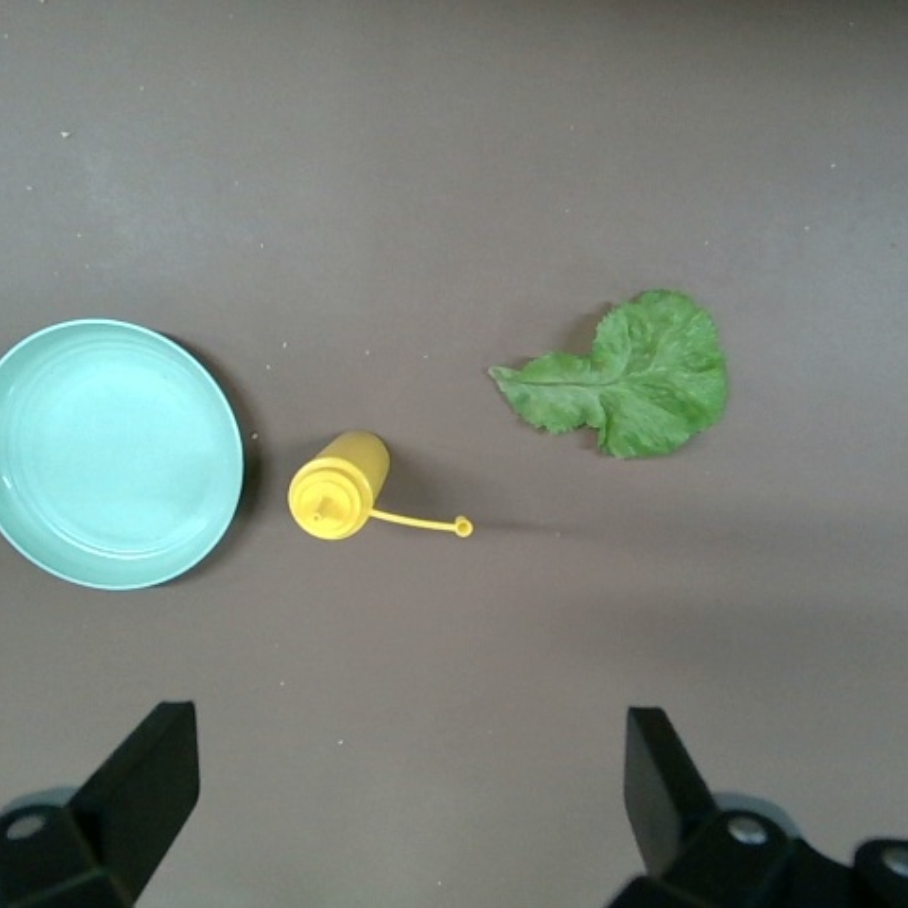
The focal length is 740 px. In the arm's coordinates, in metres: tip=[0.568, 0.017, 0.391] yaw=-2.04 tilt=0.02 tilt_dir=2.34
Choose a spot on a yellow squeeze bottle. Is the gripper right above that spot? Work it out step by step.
Yellow squeeze bottle: at (337, 487)
Where the gripper would land: (450, 465)
Offset right in the picture ≈ -0.060 m
Offset up in the picture ≈ 0.011 m (measured in the arm's xy plane; from this camera angle, the point appears below the landing spot)
Picture right, in the arm's axes = (cos(yaw), sin(yaw)) = (cos(-2.04), sin(-2.04)) = (-0.452, -0.892)
Picture up, in the arm's axes = (-sin(yaw), cos(yaw)) = (0.892, -0.452)
Move = offset right * picture right + offset up * picture up = -0.060 * (-0.452, -0.892) + 0.011 * (0.892, -0.452) = (0.037, 0.049) m
Goal = tip + move = (0.568, 0.017) + (0.037, 0.049) = (0.605, 0.066) m
Length of the move = sqrt(0.037^2 + 0.049^2) = 0.061 m
Lined up (within 0.02 m)? 0.061 >= 0.02, so no
